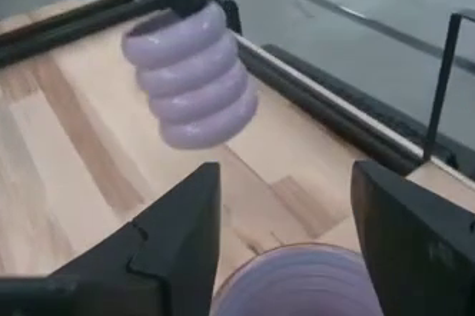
How far must you still advance to be level with the ribbed lavender mug at pixel (180,50)? (Unit: centimeters) Just the number.
22.4
Does aligning the hand with the ribbed lavender mug at pixel (180,50) involve moving right?
No
